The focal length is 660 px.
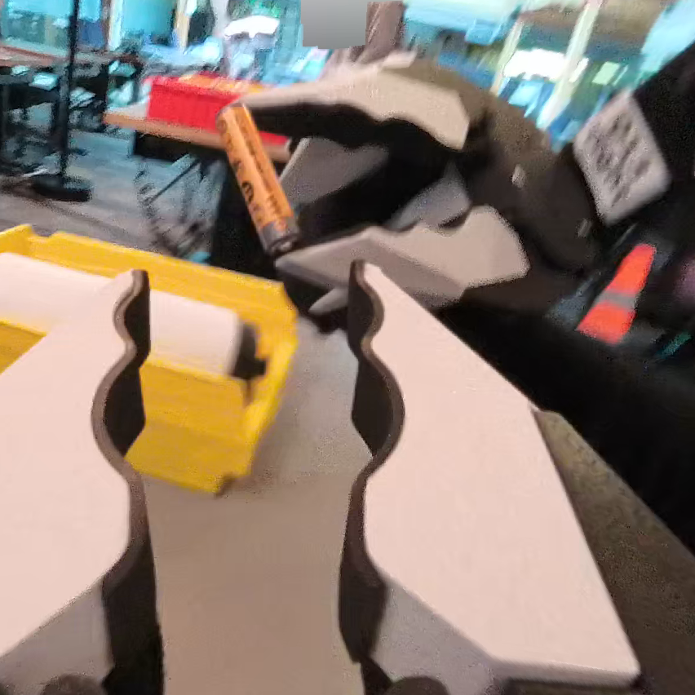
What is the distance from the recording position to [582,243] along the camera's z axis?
10.59 inches

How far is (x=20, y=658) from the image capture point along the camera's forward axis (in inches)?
2.32

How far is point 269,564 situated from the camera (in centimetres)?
42.7

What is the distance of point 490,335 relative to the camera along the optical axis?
1.053 feet

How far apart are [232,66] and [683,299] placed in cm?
225.2

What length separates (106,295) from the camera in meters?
0.115

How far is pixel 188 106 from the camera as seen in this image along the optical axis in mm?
1743

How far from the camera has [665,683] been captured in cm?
6.6

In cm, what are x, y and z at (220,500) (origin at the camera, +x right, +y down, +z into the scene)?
(-9.6, 11.1, 47.2)

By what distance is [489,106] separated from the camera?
262 millimetres

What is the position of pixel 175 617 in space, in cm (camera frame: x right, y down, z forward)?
(-10.0, 15.4, 36.6)

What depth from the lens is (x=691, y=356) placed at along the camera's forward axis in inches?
114.78

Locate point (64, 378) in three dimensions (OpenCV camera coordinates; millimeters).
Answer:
(-43, 5, 94)
